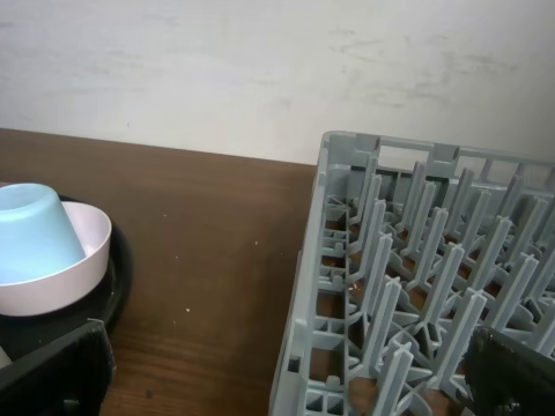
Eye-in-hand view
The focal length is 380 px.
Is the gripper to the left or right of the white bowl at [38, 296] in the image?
Right.
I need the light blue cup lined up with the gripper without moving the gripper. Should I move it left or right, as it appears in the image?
Right.
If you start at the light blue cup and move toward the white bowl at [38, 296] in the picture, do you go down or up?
Down.
